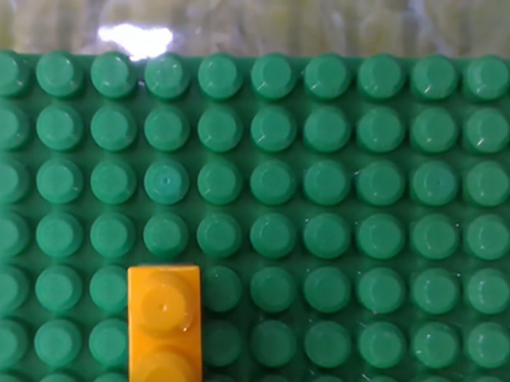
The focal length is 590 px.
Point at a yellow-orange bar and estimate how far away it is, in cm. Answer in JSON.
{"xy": [165, 287], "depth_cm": 23.5}
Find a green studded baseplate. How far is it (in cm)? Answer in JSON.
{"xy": [365, 185], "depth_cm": 34.6}
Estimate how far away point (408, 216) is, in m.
0.352
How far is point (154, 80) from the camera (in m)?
0.346
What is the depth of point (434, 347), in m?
0.344
